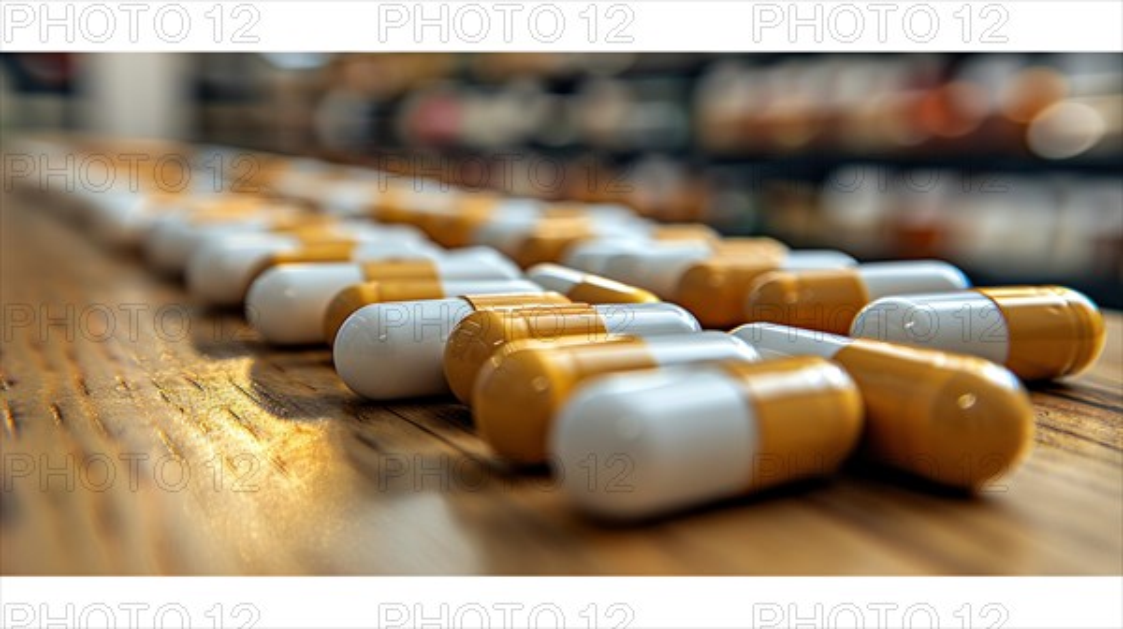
### Need depth of the capsule at (700, 433) from the camera. Roughly is fine. Don't use digits.
ten centimetres

### Quick question, how long is the capsule at (700, 433)? Roughly is fine. Don't use digits.
two centimetres

